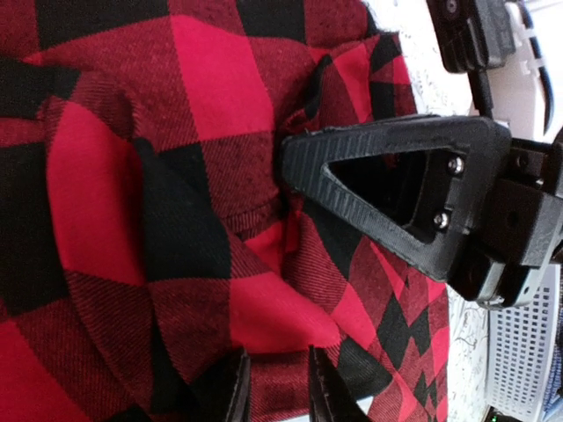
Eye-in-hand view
Checking: how far is the point at (341, 141) from my camera right now? No need to be exact. Spell it out.
Answer:
ten centimetres
Between the point at (515, 184) and the point at (341, 141), what's the distance? No need to be exact. Spell it out.
Answer:
seven centimetres
For this image, determine the depth of the point at (281, 105). No need to be exact. Spell it out.
Answer:
eleven centimetres
How far off is the point at (331, 77) from the point at (516, 311)? No need to be exact. Spell it out.
Answer:
thirty-nine centimetres
Give me the depth of the point at (126, 28). No need to be exact. Spell it out.
Answer:
seven centimetres
Measure the point at (295, 176) to the point at (281, 105), straight line. No need to be exact. Spell it out.
Answer:
three centimetres
How far does the point at (331, 77) lie from the point of view of this shot? No need to be exact. Spell it out.
Answer:
thirteen centimetres
